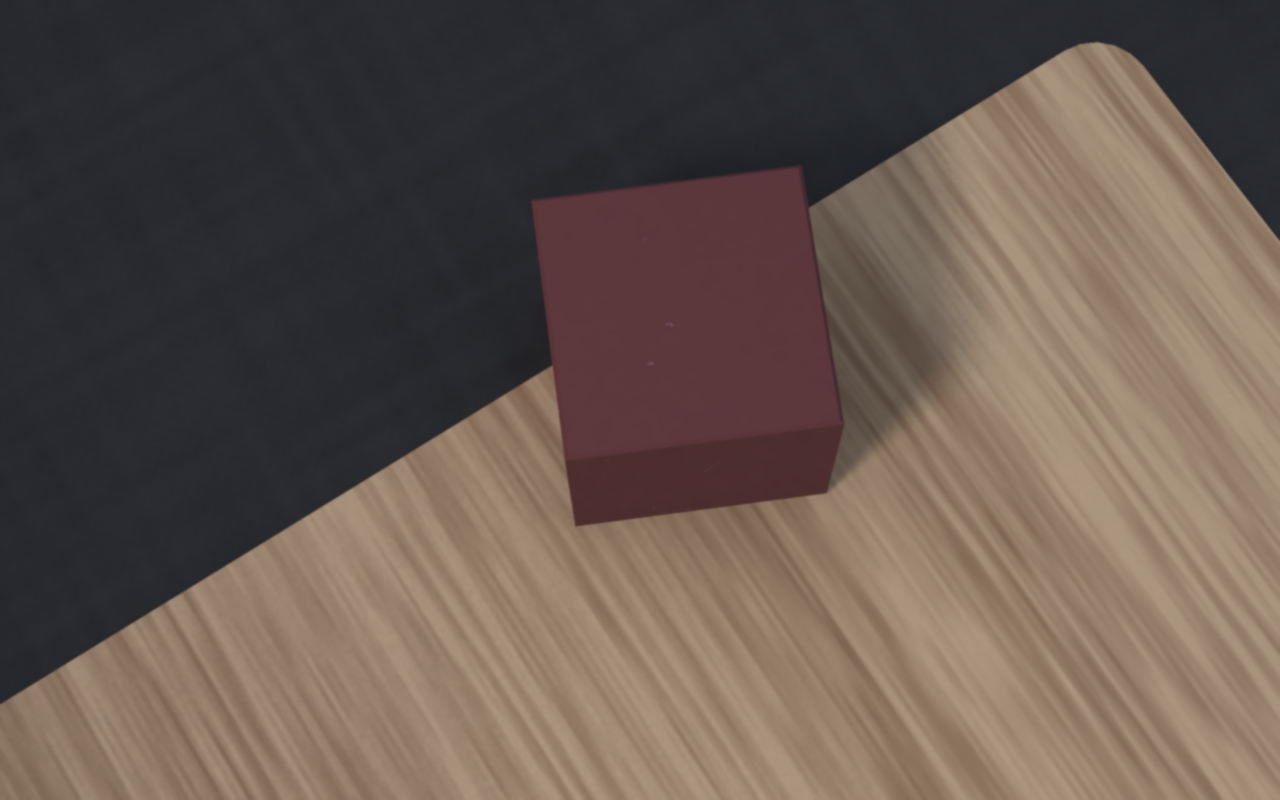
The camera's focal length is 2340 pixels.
Quick one: depth of the block near 688,345? Report lengths in inches.
13.5

please estimate depth for the spot at 1156,77
Report lengths in inches.
15.7

depth from camera for the spot at 730,9
Report lengths in inches.
15.9

